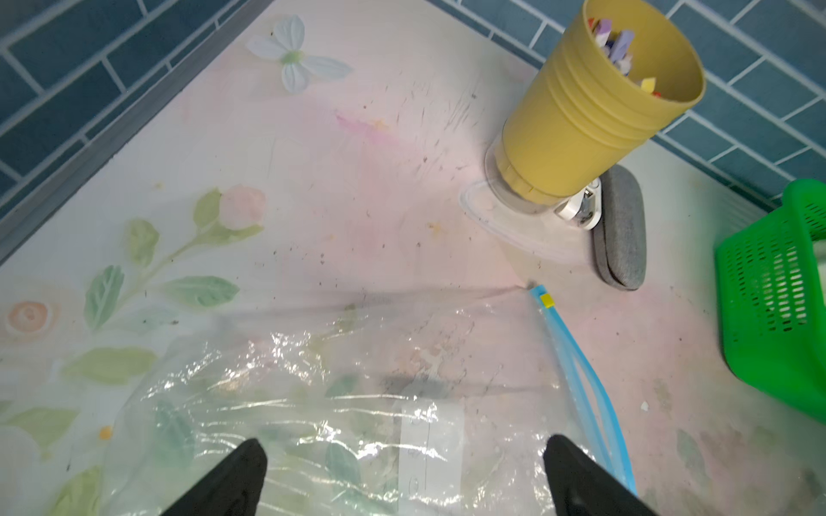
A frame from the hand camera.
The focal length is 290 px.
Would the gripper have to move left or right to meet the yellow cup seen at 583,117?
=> Right
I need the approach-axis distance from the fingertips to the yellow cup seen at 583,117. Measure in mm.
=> Around 197 millimeters
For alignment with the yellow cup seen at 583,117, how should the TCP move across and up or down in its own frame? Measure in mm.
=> Right 143 millimeters, up 90 millimeters
